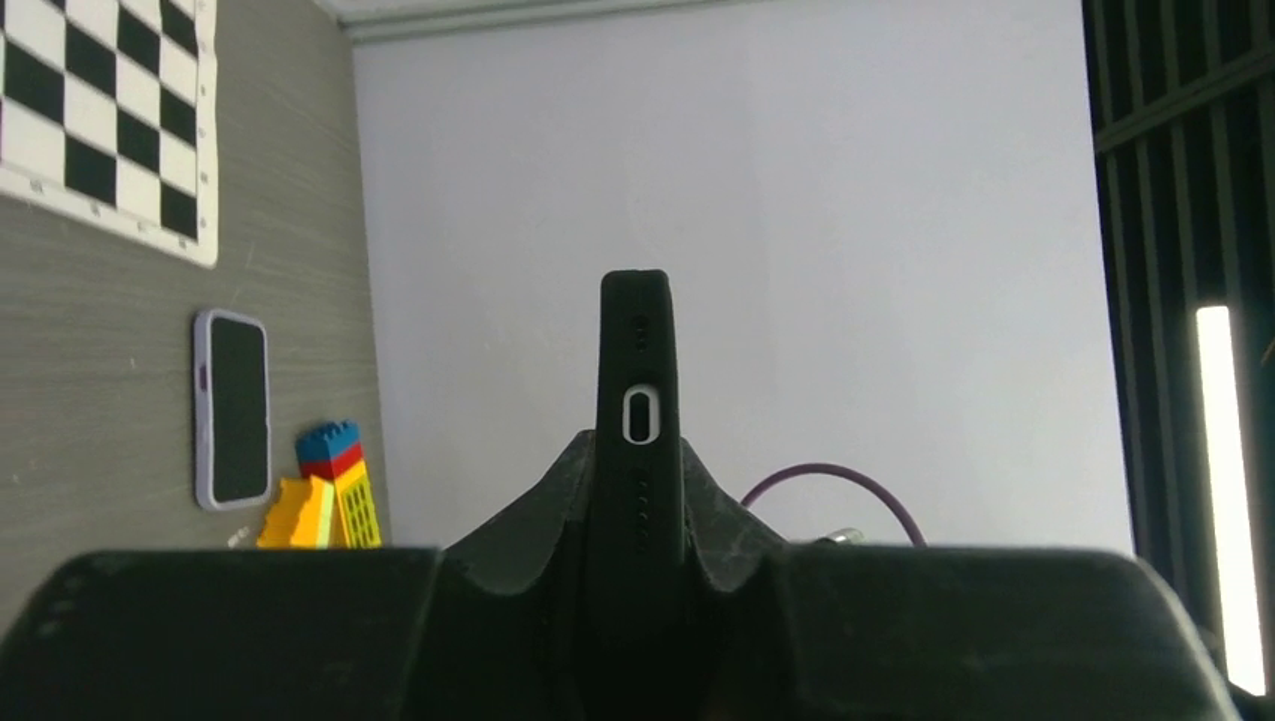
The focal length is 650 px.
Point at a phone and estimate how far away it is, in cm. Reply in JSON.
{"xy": [232, 379], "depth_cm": 51.1}
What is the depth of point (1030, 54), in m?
0.825
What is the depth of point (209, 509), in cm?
47.8
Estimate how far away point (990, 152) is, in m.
0.825
